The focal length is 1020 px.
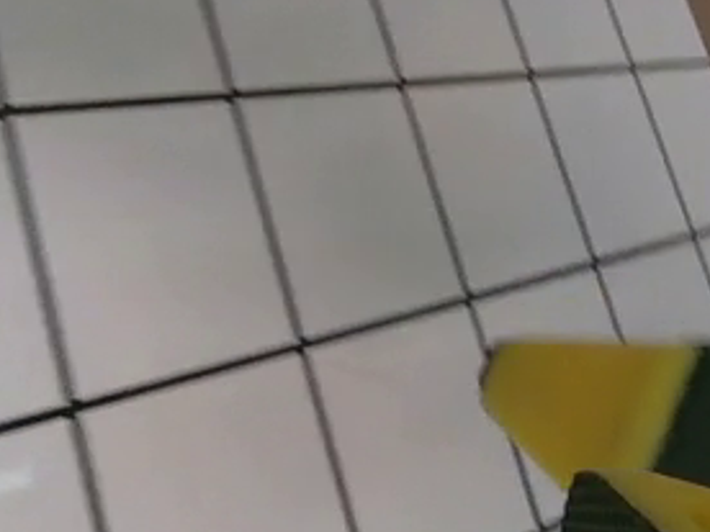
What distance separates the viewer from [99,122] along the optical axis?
350 millimetres

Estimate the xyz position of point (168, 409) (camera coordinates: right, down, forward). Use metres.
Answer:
(-0.063, 0.048, 0.344)

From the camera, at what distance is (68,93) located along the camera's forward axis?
343 millimetres

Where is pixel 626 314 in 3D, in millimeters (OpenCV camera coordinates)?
(132, 22, 540)

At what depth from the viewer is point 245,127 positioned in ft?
1.30

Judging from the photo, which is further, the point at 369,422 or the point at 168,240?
the point at 369,422

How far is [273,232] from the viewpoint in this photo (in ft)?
1.29

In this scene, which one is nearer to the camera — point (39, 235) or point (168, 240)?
point (39, 235)

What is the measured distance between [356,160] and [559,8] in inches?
8.00

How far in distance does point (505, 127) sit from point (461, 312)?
0.353ft

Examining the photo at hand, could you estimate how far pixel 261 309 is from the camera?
0.38 meters

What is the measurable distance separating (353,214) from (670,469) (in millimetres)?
259

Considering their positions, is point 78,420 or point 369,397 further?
point 369,397

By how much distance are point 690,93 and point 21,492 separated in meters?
0.49

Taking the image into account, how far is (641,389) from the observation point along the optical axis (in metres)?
0.18

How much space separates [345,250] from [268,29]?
9.7 cm

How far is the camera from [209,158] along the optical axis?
380 mm

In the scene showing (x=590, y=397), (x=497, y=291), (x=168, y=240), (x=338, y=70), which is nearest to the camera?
(x=590, y=397)

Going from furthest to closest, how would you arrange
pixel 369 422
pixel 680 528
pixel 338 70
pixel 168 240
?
pixel 338 70 → pixel 369 422 → pixel 168 240 → pixel 680 528

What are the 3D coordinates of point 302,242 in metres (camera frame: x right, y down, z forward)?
(-0.021, -0.009, 0.403)

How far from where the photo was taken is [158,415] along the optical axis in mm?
341

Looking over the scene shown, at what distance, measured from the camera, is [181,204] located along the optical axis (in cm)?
36.7

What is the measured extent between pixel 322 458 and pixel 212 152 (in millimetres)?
120
